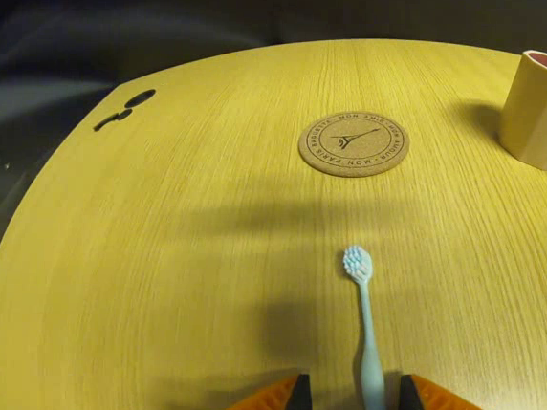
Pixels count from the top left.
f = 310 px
### Need depth of the spot at pixel (495, 188) from the camera.
a) 190 millimetres b) 411 millimetres
a) 190 millimetres

### I'd like to know which is nearer the camera: the toothbrush near (370, 379) or the spot at pixel (145, 223).
a) the spot at pixel (145, 223) b) the toothbrush near (370, 379)
b) the toothbrush near (370, 379)

### What depth does the camera see the desktop near (129, 284) at?
a) 655 millimetres b) 370 millimetres c) 209 millimetres
c) 209 millimetres

